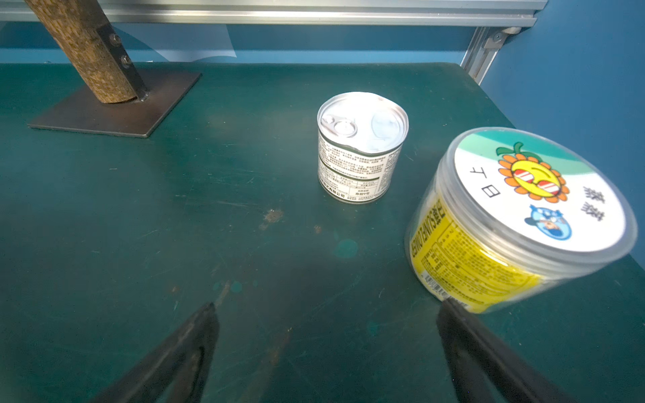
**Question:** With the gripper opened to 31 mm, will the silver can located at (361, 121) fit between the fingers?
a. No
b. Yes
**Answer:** a

